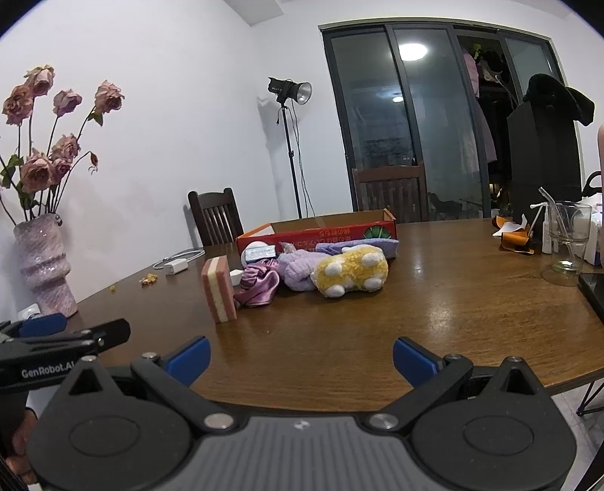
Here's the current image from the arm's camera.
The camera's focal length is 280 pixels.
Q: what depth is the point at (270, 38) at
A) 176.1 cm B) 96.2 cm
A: A) 176.1 cm
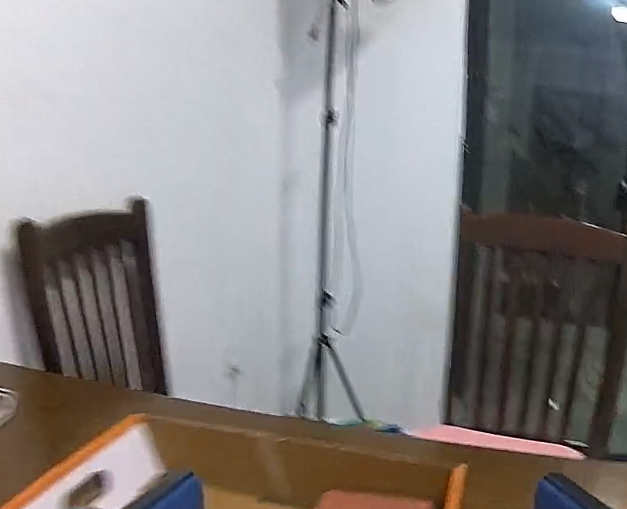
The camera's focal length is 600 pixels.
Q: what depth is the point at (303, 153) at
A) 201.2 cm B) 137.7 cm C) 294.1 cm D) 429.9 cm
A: A) 201.2 cm
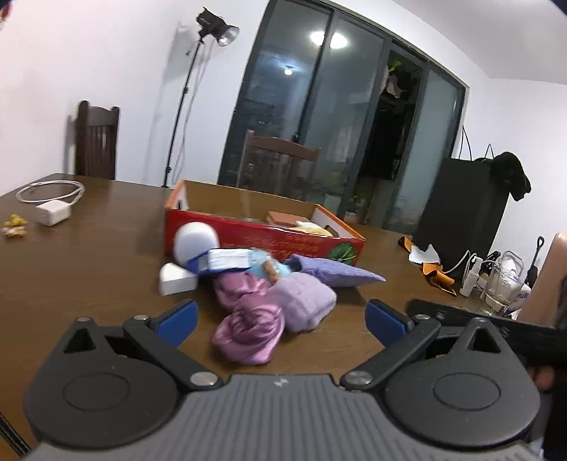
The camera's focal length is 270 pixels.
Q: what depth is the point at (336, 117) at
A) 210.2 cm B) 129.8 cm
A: A) 210.2 cm
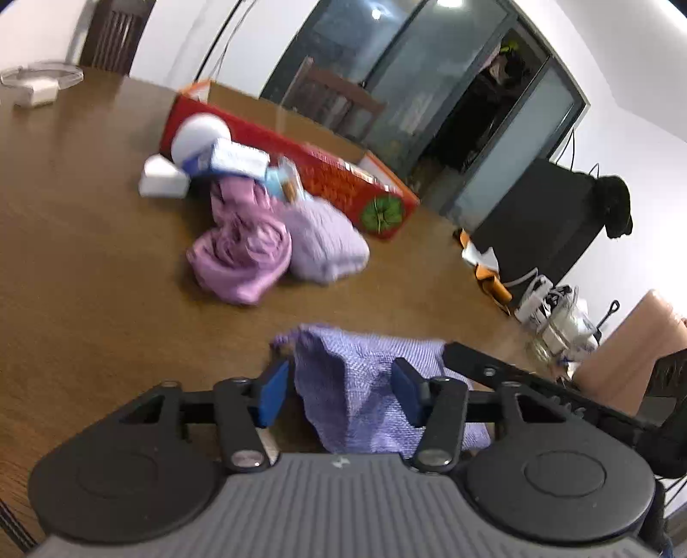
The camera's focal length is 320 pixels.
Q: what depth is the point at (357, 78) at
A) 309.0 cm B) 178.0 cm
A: B) 178.0 cm
